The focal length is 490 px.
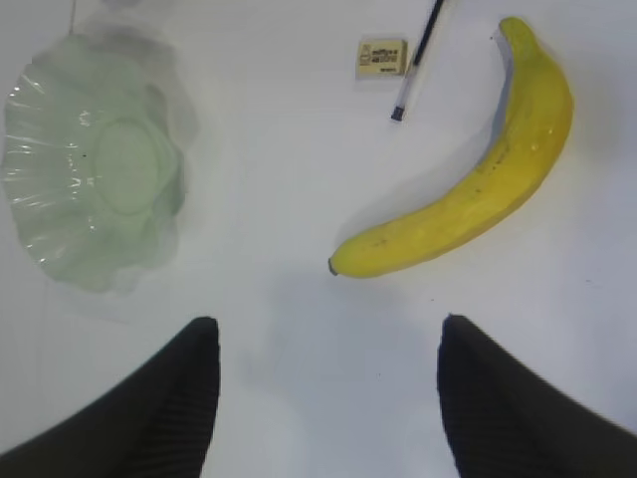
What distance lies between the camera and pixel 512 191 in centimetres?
27.3

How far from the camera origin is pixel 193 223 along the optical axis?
44.2 cm

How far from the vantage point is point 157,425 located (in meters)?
0.081

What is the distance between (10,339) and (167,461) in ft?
2.096

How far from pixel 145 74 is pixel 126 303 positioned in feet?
0.736

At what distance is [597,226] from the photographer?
0.289 metres

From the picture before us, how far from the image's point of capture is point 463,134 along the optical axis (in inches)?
12.59

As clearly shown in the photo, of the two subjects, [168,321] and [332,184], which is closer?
[332,184]

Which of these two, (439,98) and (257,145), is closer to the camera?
(439,98)

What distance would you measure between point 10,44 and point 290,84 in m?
0.369

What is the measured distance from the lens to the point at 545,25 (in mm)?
291

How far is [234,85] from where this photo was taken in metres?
0.403

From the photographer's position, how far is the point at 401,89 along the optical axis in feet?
1.101

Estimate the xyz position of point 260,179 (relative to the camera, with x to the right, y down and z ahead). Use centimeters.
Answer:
(-4.9, -3.6, 40.2)

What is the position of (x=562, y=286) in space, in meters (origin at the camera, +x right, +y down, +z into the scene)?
(0.148, 0.038, 0.301)

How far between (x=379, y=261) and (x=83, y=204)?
0.325m

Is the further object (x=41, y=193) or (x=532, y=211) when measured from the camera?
(x=41, y=193)

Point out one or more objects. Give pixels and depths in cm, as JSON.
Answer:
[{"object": "pale green plate", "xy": [40, 229], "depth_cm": 47.2}, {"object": "small eraser", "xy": [380, 59], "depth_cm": 32.9}, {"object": "yellow banana", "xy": [478, 179], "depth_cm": 28.2}]
